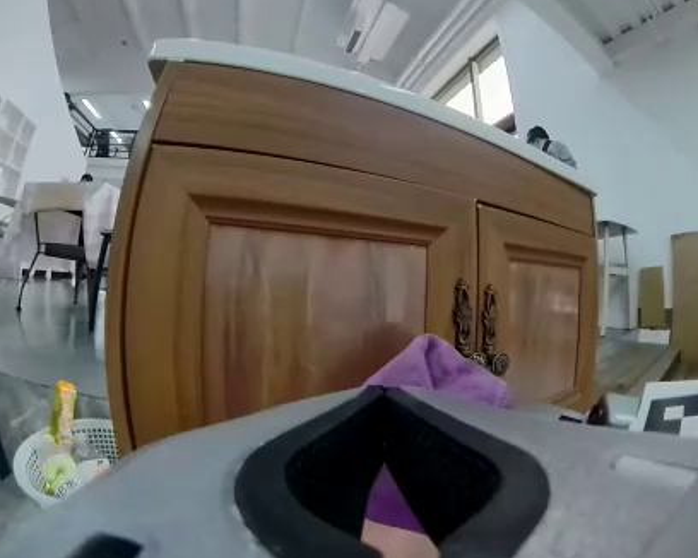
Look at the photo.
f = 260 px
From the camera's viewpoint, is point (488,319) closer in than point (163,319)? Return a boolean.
False
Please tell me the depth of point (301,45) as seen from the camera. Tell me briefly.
I'd say 4.16 m.
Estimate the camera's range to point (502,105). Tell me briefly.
Maybe 2.96 m.
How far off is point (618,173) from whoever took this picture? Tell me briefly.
Around 1.42 m.
